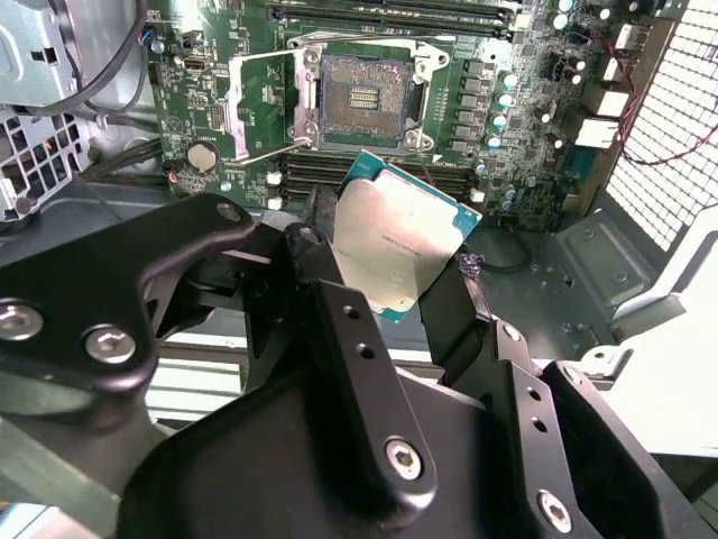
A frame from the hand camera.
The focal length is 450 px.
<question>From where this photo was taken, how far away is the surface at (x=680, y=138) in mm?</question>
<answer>226 mm</answer>
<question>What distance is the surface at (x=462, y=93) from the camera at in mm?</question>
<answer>291 mm</answer>
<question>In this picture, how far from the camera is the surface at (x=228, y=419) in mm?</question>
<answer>64 mm</answer>
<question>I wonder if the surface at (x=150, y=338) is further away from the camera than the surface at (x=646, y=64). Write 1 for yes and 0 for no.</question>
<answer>0</answer>
